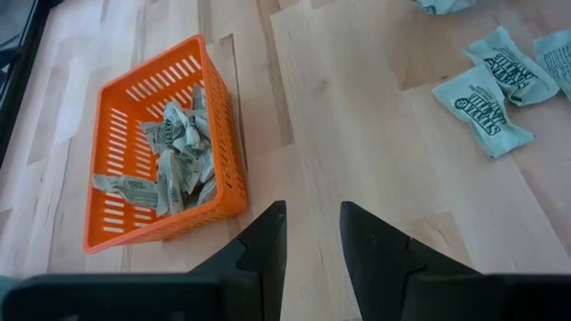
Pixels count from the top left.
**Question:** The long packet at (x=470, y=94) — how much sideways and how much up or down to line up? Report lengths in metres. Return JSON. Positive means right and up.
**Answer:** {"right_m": 0.109, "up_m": 0.033}

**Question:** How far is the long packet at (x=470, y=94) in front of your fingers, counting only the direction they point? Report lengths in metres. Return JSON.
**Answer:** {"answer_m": 0.096}

